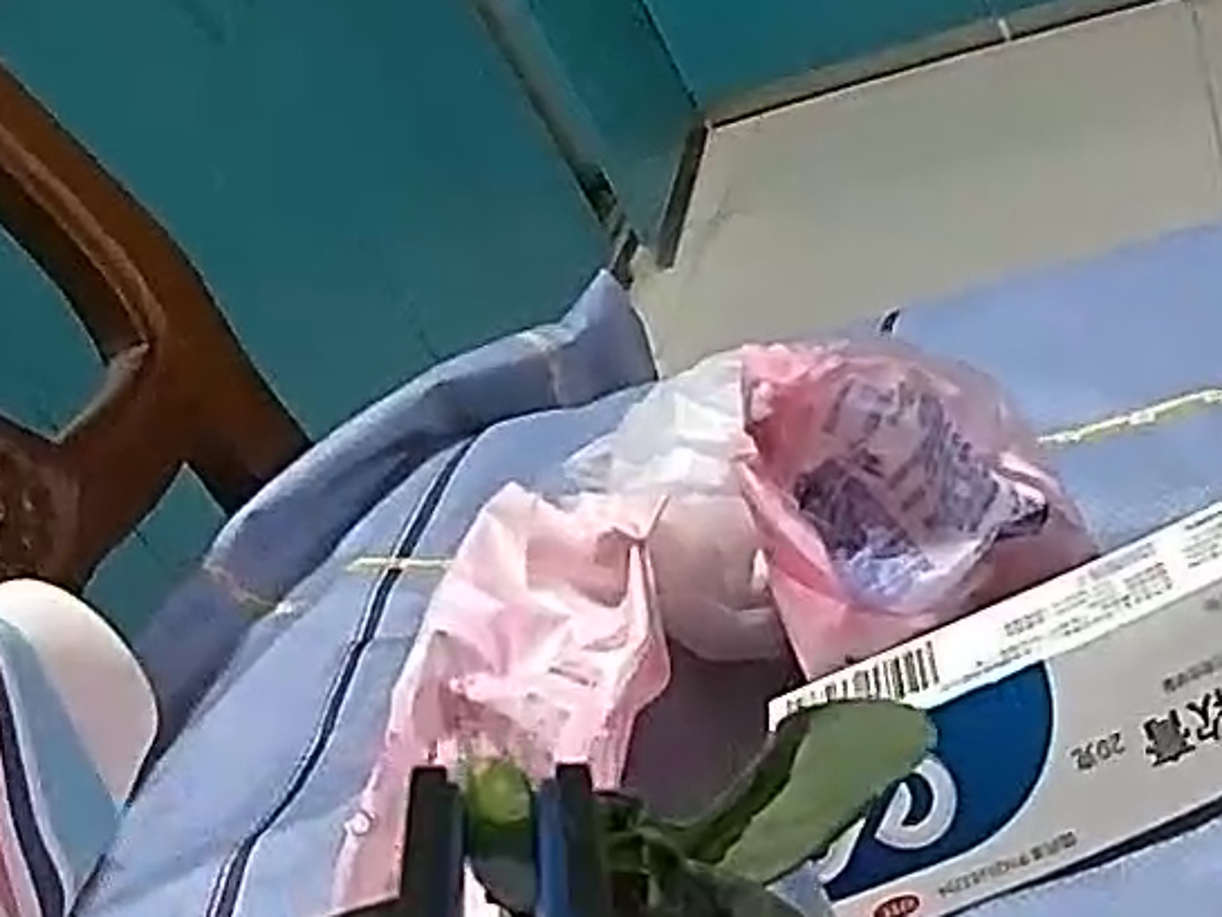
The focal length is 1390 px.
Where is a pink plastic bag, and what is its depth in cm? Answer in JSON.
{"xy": [906, 498], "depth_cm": 26.6}
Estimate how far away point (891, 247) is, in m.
1.34
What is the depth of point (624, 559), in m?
0.30
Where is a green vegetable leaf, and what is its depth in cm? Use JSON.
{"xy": [832, 763], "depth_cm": 14.2}
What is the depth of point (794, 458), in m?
0.28
